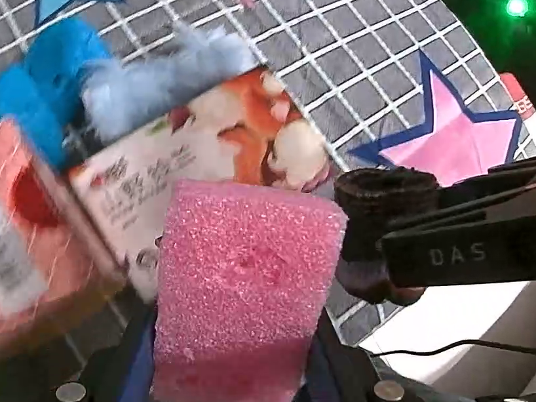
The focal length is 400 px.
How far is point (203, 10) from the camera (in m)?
0.289
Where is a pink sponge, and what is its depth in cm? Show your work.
Location: (246, 268)
Endpoints: (159, 285), (319, 314)
Size in the image = √((319 − 159)² + (314 − 285)²) = 163 px
Physical size ≈ 3.7 cm
Depth = focal length × physical size ÷ size in the image = 400 × 3.7 ÷ 163 = 9.1 cm
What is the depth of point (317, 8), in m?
0.302
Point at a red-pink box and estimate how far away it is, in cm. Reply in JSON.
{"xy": [2, 259], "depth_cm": 12.5}
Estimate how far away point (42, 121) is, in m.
0.224
